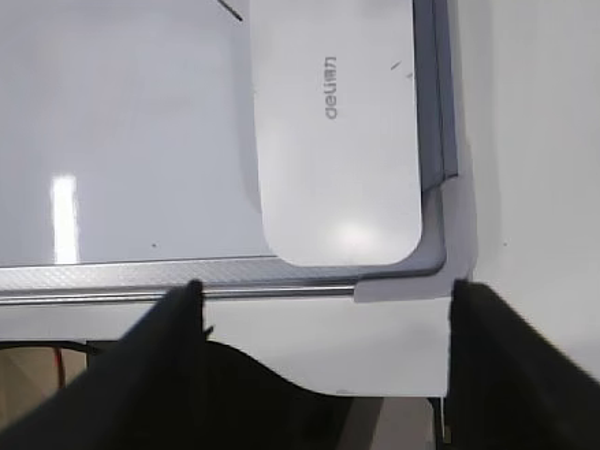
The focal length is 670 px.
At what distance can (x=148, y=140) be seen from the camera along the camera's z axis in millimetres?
296

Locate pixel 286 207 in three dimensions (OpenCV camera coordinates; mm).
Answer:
(-5, -7, 252)

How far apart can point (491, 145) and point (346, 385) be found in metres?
0.121

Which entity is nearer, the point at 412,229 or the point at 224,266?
the point at 412,229

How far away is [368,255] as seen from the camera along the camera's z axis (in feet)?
0.824

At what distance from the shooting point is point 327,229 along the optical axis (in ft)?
0.824

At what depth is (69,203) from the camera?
1.007 feet

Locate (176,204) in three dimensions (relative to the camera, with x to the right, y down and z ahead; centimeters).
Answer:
(-5.4, -0.9, 29.5)

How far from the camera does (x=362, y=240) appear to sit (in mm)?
250

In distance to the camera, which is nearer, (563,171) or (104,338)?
(563,171)

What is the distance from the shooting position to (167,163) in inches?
11.59

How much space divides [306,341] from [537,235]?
4.28 inches

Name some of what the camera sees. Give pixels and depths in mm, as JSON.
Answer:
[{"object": "eraser", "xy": [332, 90], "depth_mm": 242}]

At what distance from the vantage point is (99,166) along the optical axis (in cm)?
30.2

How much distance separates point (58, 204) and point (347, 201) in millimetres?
141

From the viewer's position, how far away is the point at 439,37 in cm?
26.5

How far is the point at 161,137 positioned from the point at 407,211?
116mm
